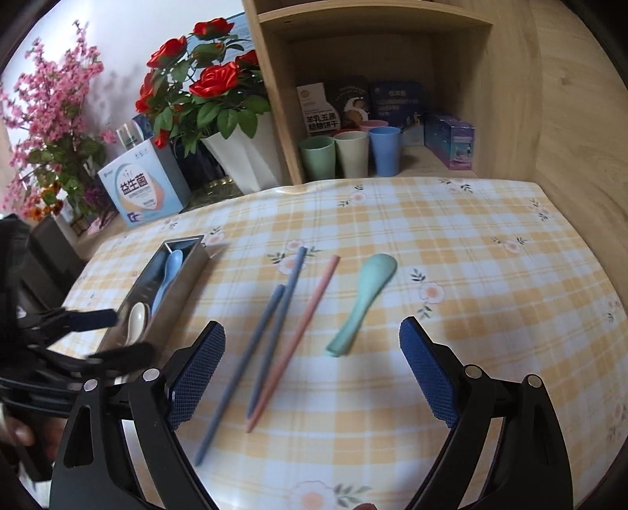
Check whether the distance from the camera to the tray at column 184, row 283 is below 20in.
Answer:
Yes.
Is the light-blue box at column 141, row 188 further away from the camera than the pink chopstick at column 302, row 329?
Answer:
Yes.
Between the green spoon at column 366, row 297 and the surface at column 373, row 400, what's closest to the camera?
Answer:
surface at column 373, row 400
